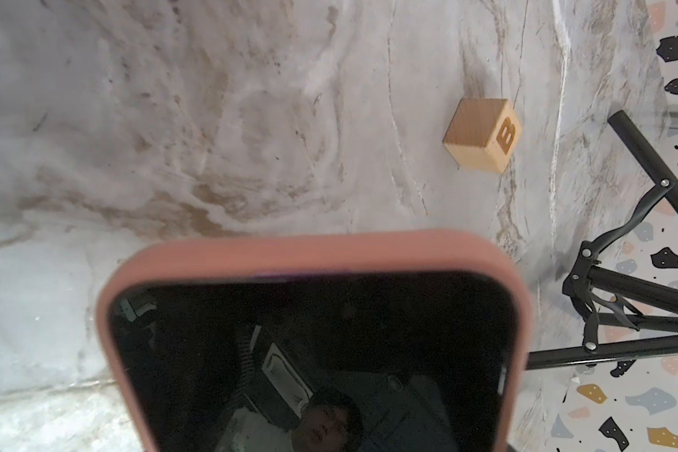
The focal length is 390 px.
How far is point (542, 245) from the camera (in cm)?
38.0
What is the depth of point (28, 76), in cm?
10.8
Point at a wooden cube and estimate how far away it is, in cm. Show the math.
Pixel: (481, 132)
Edges: (451, 120), (515, 146)
Size in the image = √((515 − 451)² + (146 − 120)²) = 69 px
Physical size ≈ 4.0 cm
Depth = focal length × physical size / size in the image = 390 × 4.0 / 69 = 22.6 cm
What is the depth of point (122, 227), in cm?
13.3
